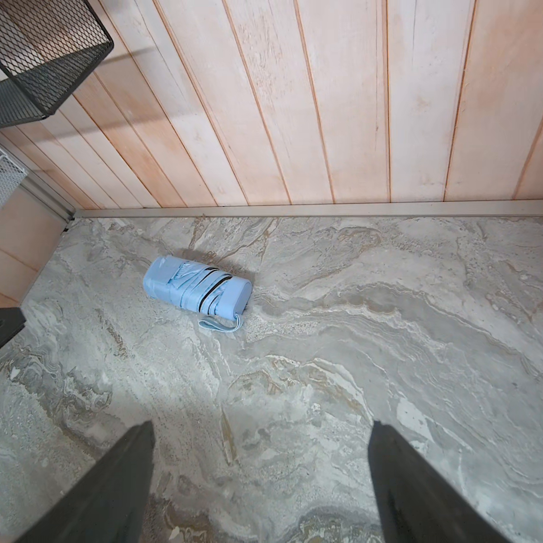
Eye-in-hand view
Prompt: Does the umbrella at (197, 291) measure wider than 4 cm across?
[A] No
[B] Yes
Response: [B] Yes

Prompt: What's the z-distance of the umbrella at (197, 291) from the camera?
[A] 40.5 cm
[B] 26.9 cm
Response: [A] 40.5 cm

